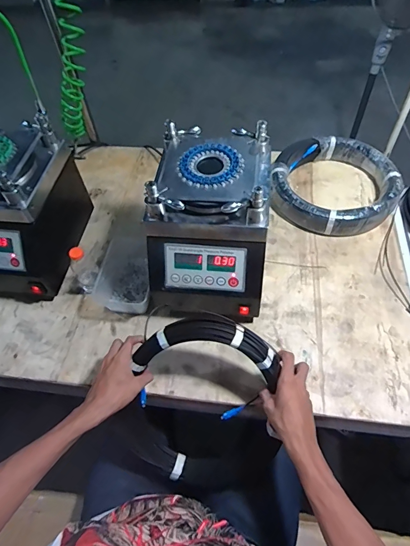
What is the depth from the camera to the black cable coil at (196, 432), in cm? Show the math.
Edge pixels: (204, 314), (203, 488)
Real size across the view: about 31.0 cm
Size in the image = sqrt((204 - 203)^2 + (488 - 314)^2) = 174 px
Focal length: about 350 px
Depth = focal length * real size / size in the image = 350 * 31.0 / 174 = 62.4 cm
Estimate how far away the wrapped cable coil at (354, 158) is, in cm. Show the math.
Edge pixels: (271, 186), (403, 186)
Real size across the view: about 34.4 cm
Size in the image = 403 - 271 = 132 px
Depth = focal length * real size / size in the image = 350 * 34.4 / 132 = 91.2 cm
